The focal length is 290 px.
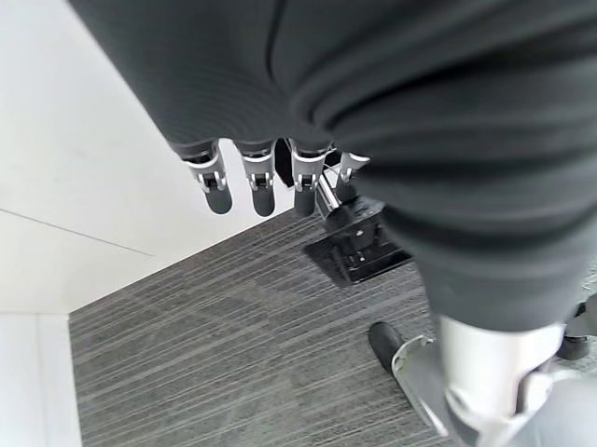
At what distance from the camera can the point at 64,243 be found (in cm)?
57.0

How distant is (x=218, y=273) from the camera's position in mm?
801

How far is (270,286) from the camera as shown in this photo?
755 mm

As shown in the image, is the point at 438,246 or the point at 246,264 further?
the point at 246,264

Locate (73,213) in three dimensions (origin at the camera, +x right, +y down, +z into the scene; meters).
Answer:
(-0.399, -0.050, 0.501)

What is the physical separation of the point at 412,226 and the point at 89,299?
1048mm

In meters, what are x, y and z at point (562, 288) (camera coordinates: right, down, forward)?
(0.068, 0.012, 0.075)

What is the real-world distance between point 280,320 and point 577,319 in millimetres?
618

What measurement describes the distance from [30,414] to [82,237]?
21.10 inches

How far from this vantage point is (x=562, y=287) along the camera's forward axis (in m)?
0.075

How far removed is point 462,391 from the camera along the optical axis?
142 mm

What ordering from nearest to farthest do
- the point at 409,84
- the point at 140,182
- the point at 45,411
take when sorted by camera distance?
1. the point at 409,84
2. the point at 140,182
3. the point at 45,411

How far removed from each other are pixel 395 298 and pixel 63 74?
2.200 feet

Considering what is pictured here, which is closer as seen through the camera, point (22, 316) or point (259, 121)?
point (259, 121)

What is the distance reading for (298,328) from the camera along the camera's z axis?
0.712 m

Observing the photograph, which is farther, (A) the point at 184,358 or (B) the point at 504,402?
(A) the point at 184,358

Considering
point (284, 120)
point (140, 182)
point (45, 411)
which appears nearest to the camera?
point (284, 120)

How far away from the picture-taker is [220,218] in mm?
701

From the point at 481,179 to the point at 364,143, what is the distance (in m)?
0.026

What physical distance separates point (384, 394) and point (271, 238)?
1.503ft

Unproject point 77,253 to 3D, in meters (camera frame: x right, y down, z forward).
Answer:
(-0.485, 0.024, 0.622)

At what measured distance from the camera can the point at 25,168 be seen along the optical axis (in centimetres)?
38.4

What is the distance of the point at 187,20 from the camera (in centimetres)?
5.7
